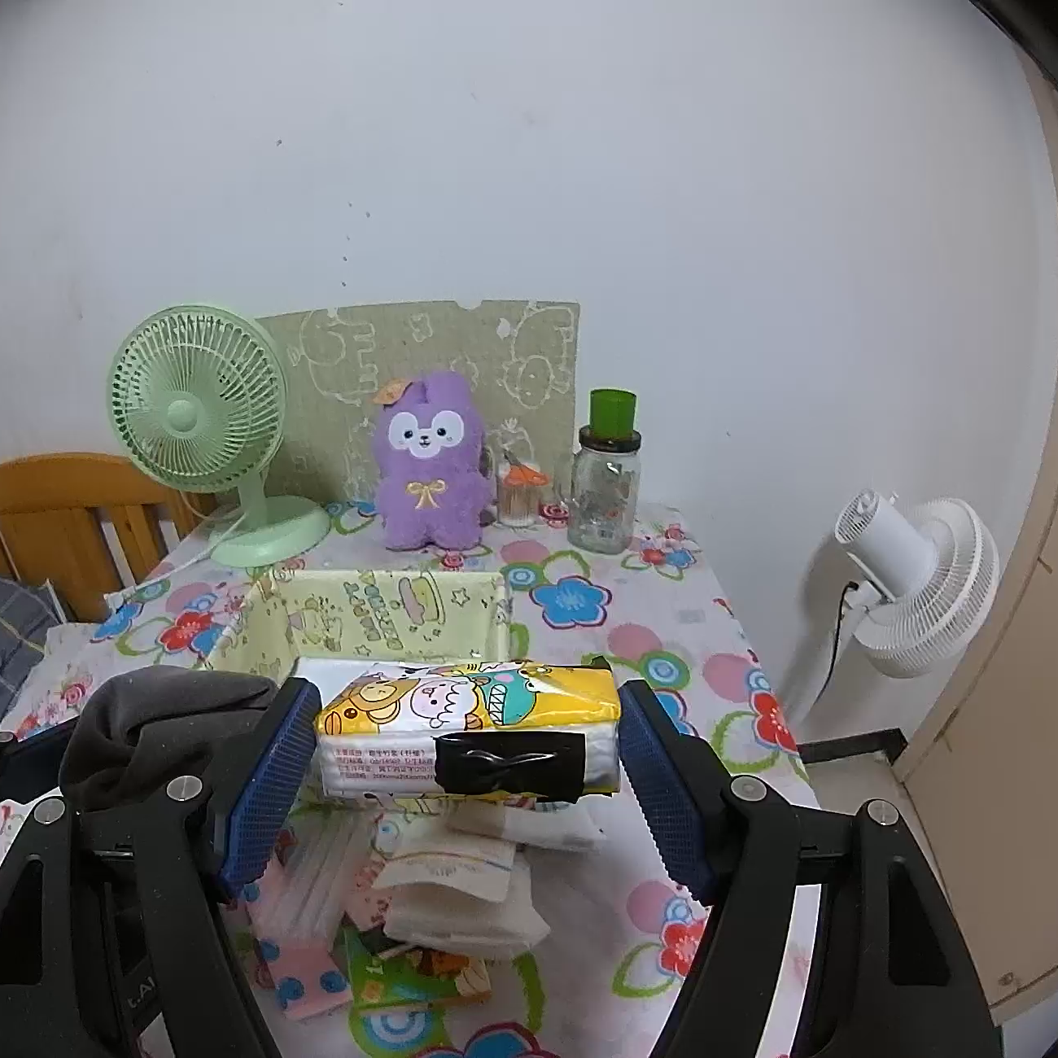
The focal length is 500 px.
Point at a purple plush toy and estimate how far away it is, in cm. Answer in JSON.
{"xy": [427, 442], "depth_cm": 57.9}
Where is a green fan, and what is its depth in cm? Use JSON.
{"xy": [196, 380], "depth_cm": 42.5}
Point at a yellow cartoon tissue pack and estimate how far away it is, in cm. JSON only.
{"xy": [468, 729], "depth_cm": 10.6}
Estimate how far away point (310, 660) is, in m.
0.42
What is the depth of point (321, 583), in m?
0.39
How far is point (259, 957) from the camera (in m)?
0.21
